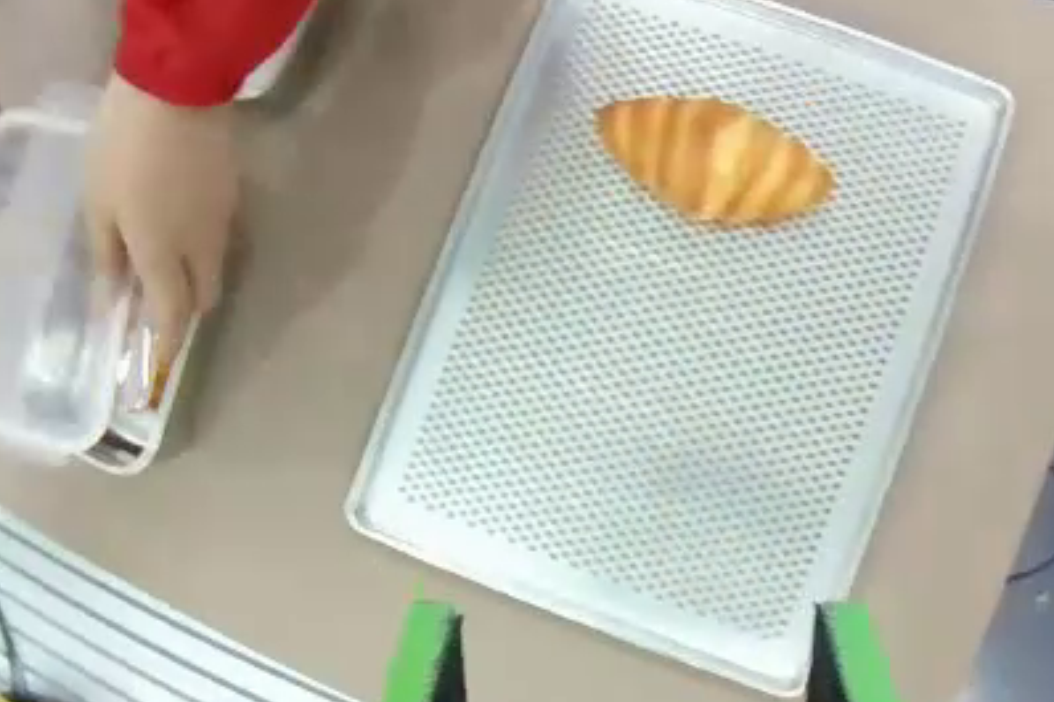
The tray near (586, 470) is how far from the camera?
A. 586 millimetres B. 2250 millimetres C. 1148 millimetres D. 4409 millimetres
A
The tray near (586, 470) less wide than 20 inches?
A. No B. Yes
B
